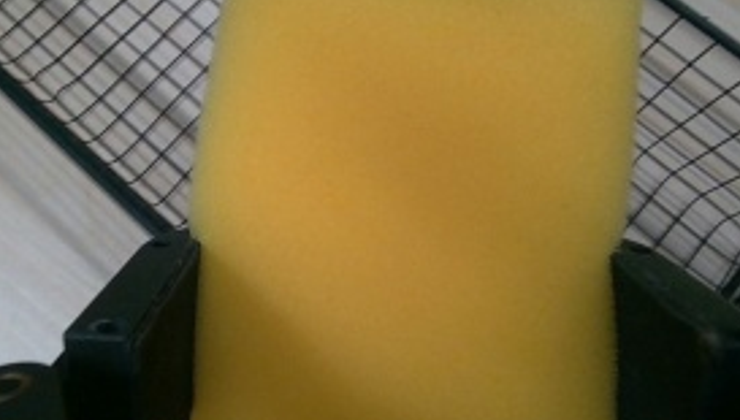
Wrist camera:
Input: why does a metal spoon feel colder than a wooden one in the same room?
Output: metal conducts heat away from your hand faster than wood does.
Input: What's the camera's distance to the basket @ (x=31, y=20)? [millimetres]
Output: 245 millimeters
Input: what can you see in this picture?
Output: a yellow sponge, dark gripper fingers, a dark wire mesh basket or tray, and a pale surface.
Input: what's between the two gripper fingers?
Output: a yellow sponge is between the gripper fingers.
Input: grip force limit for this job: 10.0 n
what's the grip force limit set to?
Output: the grip force limit is 10.0 n.
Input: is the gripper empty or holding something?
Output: holding something
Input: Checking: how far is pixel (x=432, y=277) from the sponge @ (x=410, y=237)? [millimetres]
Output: 6 millimeters
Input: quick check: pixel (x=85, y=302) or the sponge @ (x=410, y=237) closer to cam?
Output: the sponge @ (x=410, y=237)
